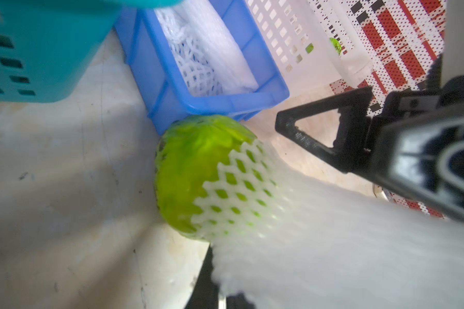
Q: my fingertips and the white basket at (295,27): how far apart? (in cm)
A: 19.7 centimetres
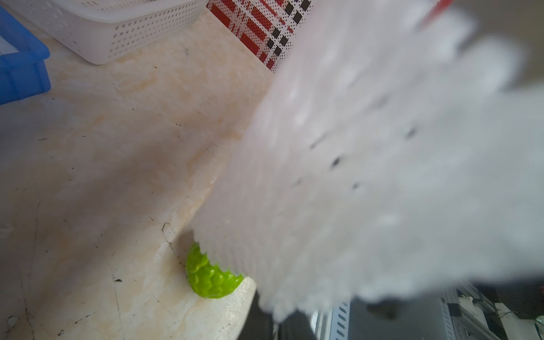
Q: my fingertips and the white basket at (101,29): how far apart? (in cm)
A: 32.7 centimetres
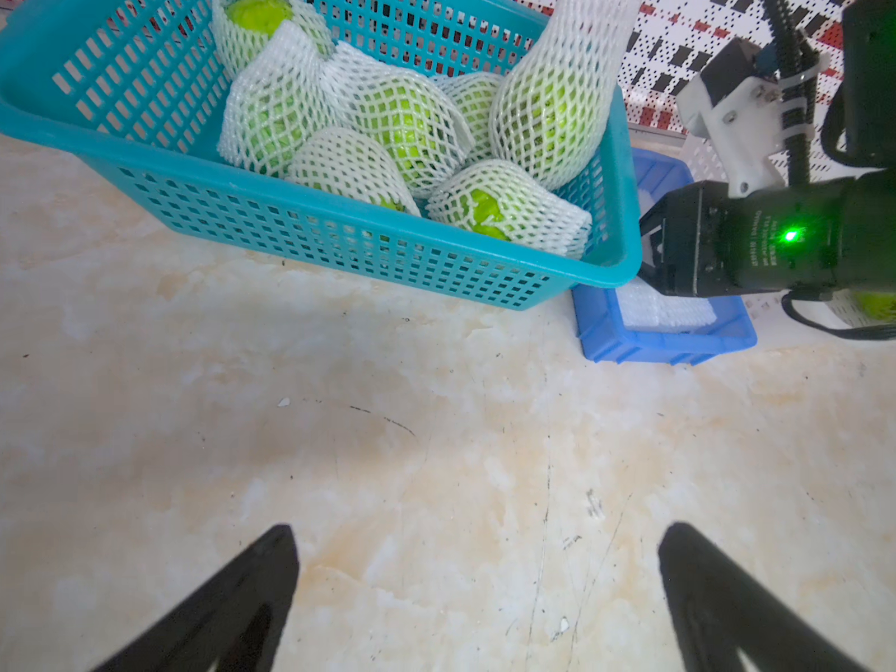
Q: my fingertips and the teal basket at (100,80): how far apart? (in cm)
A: 32.7 centimetres
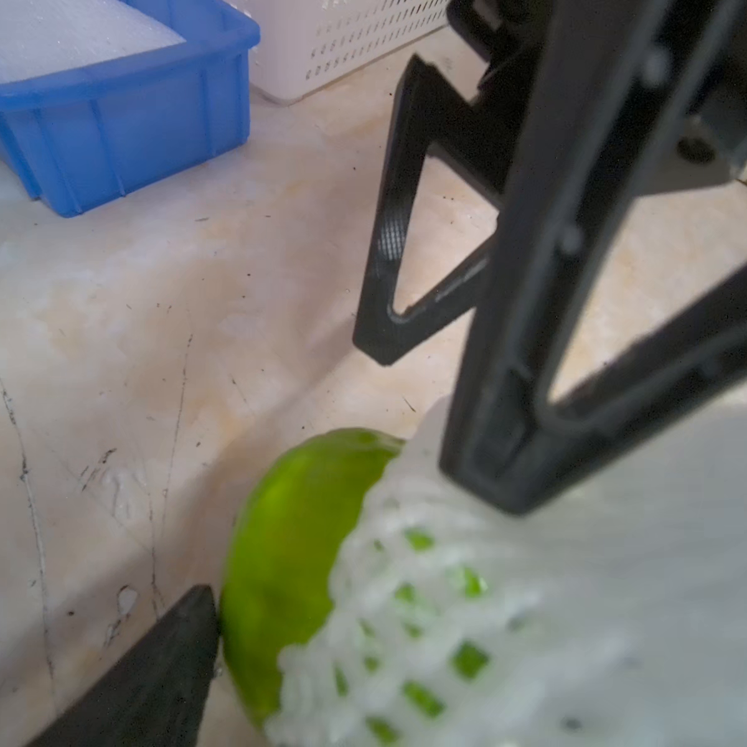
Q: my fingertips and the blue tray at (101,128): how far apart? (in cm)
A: 21.7 centimetres
